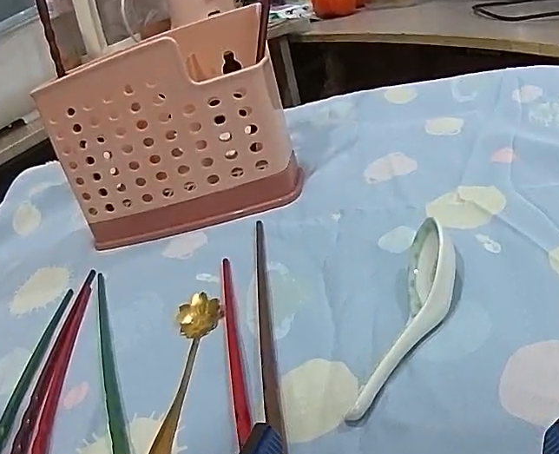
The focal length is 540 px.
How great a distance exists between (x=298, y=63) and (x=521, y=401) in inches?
38.22

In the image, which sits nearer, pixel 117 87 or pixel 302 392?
pixel 302 392

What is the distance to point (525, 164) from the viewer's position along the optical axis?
343 millimetres

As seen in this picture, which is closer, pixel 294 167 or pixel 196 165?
pixel 196 165

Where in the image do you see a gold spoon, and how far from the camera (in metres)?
(180, 378), 0.271 metres

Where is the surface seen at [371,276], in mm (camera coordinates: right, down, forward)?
(51, 27, 292)

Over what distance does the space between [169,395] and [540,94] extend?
1.298ft

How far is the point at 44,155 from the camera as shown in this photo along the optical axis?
2.653 ft

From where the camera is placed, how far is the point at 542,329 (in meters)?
0.22

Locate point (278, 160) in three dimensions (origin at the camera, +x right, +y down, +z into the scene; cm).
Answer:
(-0.2, -4.9, 40.0)

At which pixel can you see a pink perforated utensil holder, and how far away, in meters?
[167, 143], 0.391 meters

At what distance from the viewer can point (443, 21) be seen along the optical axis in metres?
0.80

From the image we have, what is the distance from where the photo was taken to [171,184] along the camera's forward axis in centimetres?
40.7

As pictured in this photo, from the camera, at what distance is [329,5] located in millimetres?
1055

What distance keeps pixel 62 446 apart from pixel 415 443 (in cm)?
18.3

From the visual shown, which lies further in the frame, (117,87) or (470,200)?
(117,87)

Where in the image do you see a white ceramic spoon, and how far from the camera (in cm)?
(419, 308), 25.7 cm

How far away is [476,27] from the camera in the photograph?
719 mm

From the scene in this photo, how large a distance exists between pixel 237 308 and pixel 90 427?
108mm

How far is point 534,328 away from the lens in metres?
0.22
